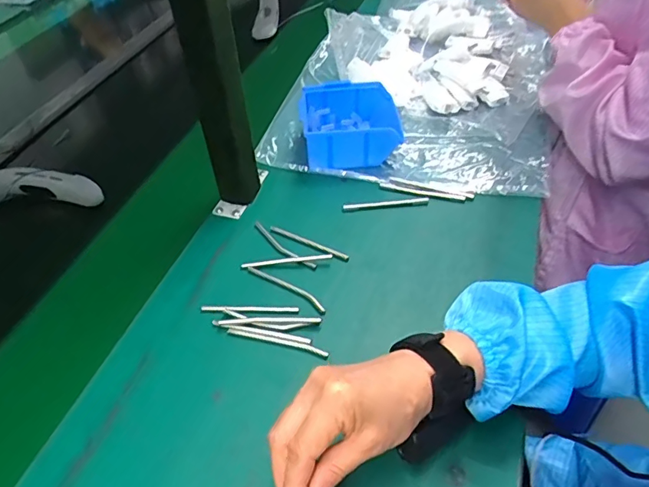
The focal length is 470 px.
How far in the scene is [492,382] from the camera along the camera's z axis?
1.179 ft

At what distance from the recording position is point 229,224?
23.52 inches

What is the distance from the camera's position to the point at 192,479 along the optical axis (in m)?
0.40

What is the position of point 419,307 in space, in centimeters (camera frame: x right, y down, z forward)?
(9.8, 6.7, 50.5)

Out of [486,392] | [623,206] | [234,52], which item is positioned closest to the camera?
[486,392]

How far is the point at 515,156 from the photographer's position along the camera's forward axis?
65.9cm

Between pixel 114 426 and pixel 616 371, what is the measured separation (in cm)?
43.3

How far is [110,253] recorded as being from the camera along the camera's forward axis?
1.815ft

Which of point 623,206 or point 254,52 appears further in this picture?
point 254,52

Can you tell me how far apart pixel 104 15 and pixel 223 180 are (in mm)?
1818

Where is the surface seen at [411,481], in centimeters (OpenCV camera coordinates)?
(6.9, 19.2, 38.6)

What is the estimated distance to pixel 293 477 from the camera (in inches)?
11.66

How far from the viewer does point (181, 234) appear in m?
0.60

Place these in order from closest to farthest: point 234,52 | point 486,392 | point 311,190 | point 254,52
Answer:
point 486,392 < point 234,52 < point 311,190 < point 254,52

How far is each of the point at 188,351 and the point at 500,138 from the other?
1.668 feet

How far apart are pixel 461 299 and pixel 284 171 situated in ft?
1.12

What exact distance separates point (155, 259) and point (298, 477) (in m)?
0.37

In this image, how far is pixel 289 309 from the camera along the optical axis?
0.50m

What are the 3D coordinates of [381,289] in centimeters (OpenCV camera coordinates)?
(6.1, 5.0, 51.9)

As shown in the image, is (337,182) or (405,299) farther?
(337,182)

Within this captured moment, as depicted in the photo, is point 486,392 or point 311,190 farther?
point 311,190

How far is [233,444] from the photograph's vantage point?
1.363 ft

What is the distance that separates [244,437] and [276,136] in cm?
44.3
